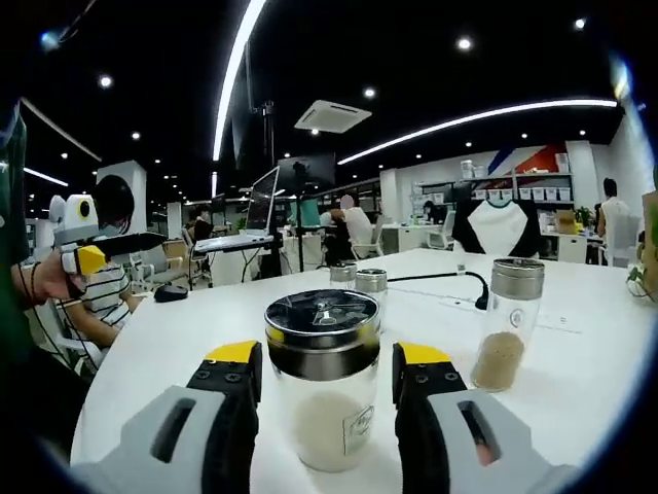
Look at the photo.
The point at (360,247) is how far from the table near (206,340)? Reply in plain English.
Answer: The estimated distance from the point at (360,247) to the table near (206,340) is 2.25 metres.
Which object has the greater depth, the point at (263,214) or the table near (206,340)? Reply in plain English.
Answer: Between the point at (263,214) and the table near (206,340), the one lying at greater depth is the point at (263,214).
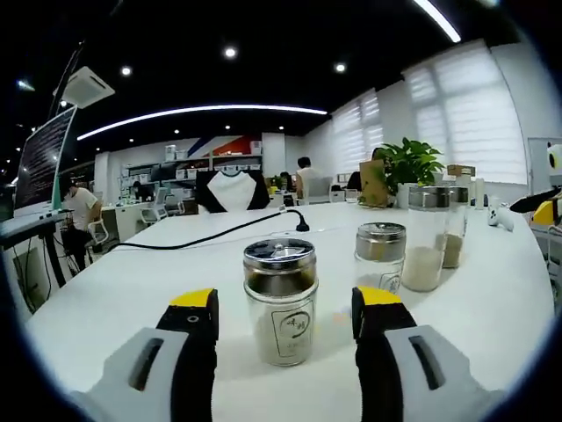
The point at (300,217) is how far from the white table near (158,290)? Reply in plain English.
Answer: The estimated distance from the point at (300,217) to the white table near (158,290) is 0.38 metres.
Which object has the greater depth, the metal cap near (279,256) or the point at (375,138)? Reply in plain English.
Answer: Between the metal cap near (279,256) and the point at (375,138), the one lying at greater depth is the point at (375,138).
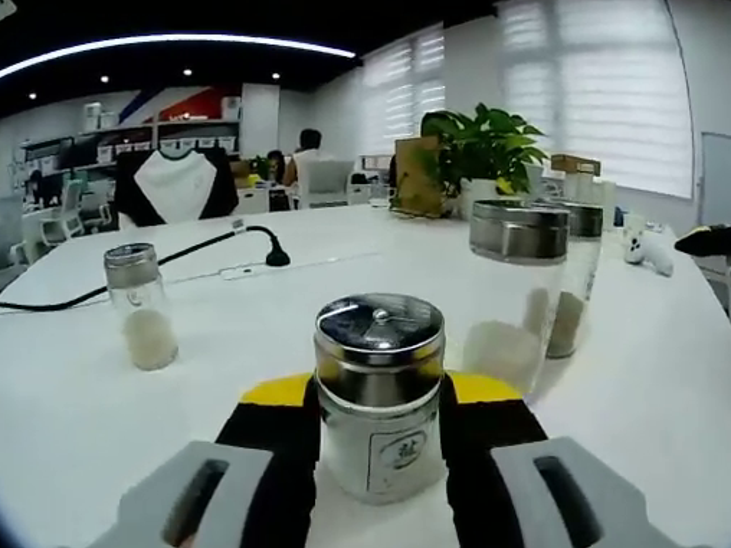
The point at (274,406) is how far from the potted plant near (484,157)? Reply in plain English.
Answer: The estimated distance from the point at (274,406) to the potted plant near (484,157) is 0.81 metres.
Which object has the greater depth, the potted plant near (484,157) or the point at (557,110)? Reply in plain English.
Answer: Between the potted plant near (484,157) and the point at (557,110), the one lying at greater depth is the point at (557,110).
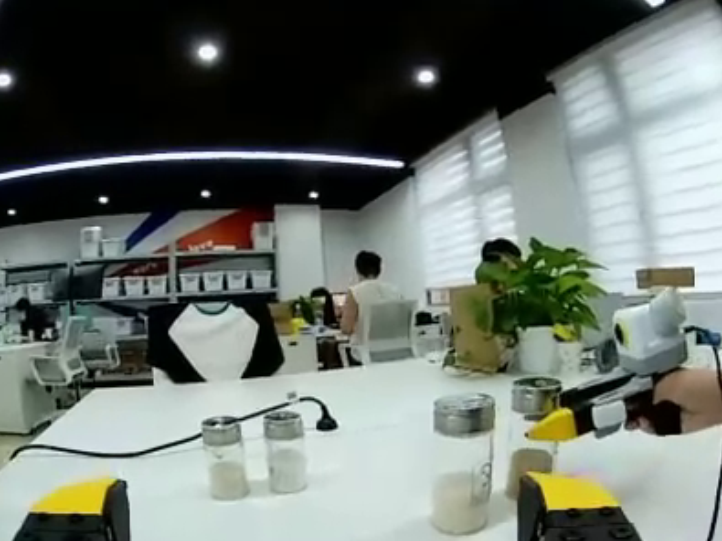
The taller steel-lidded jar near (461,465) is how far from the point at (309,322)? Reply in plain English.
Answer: The estimated distance from the taller steel-lidded jar near (461,465) to the point at (309,322) is 3.08 metres.
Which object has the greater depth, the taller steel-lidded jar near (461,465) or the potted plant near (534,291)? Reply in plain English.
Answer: Between the taller steel-lidded jar near (461,465) and the potted plant near (534,291), the one lying at greater depth is the potted plant.
